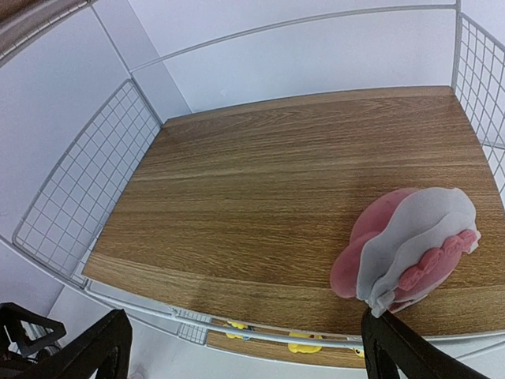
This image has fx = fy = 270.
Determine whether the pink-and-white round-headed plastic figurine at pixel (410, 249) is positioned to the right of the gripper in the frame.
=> Yes.
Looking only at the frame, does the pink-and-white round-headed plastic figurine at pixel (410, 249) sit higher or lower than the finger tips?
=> Higher.
